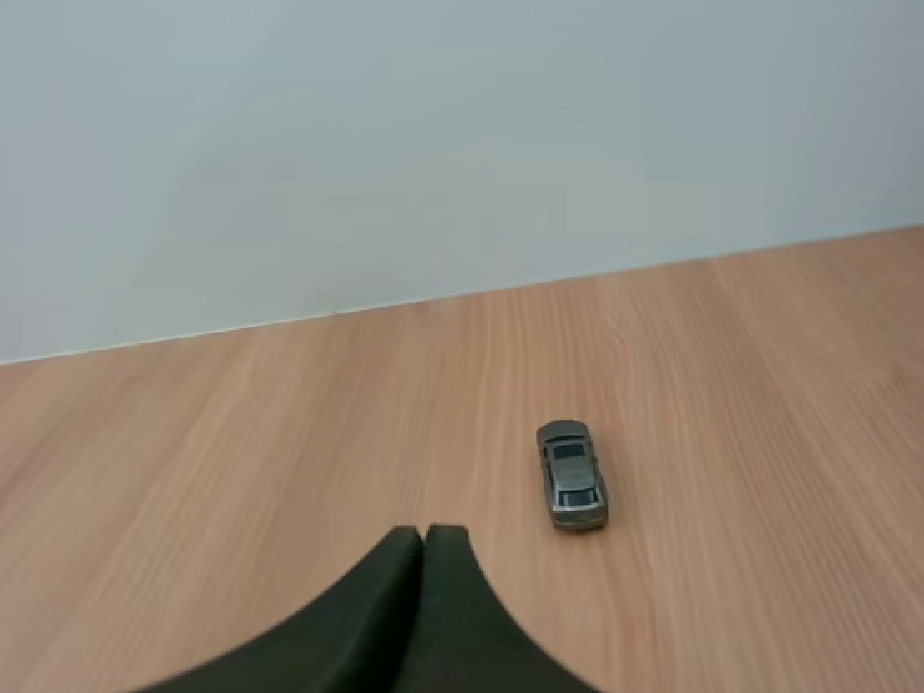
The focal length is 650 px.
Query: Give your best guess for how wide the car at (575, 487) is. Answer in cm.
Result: 2.5 centimeters
